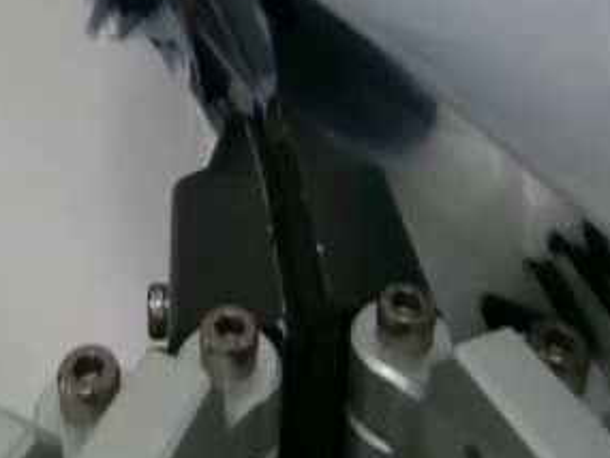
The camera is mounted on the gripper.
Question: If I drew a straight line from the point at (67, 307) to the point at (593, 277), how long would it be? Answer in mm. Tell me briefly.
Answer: Approximately 206 mm.

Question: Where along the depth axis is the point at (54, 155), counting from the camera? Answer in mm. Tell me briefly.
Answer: 256 mm.

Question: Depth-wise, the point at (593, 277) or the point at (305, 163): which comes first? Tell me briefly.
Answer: The point at (305, 163) is the nearer one.

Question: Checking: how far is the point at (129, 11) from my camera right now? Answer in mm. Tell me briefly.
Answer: About 150 mm from the camera.

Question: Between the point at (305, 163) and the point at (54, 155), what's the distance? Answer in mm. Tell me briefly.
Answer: 161 mm

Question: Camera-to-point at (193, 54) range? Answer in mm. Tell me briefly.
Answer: About 142 mm.

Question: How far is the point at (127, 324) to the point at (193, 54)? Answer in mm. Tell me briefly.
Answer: roughly 145 mm

